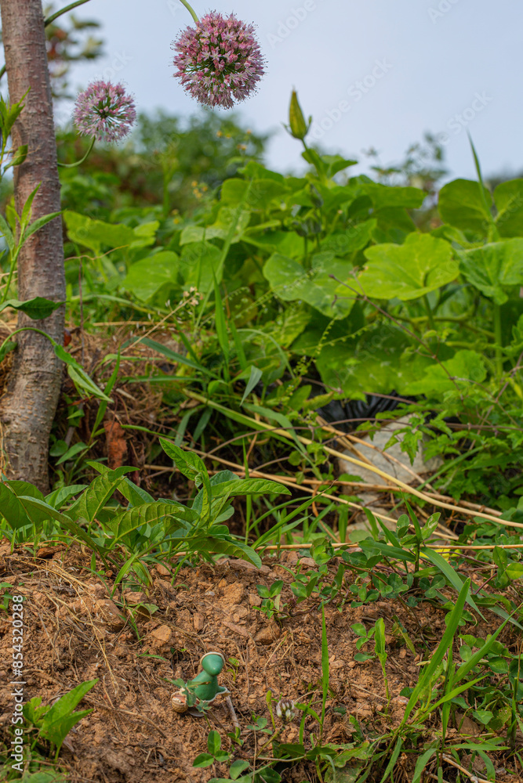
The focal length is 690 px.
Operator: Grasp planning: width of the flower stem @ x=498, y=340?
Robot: 0.8 centimetres
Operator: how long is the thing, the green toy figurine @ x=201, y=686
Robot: 4.9 centimetres
